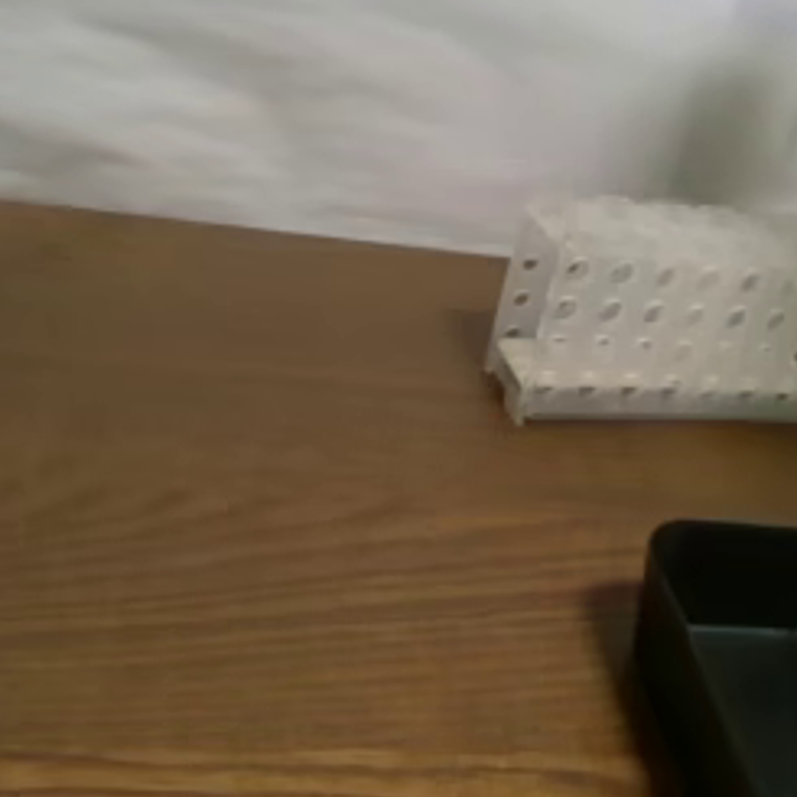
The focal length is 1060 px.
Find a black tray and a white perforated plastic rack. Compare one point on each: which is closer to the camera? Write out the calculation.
Black tray: pixel (736, 574), depth ≈ 38.0 cm
White perforated plastic rack: pixel (684, 310), depth ≈ 49.2 cm
Comparison: 38.0 < 49.2
Closer: black tray
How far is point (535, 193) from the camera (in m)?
0.643
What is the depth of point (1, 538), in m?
0.371
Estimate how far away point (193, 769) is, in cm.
30.5
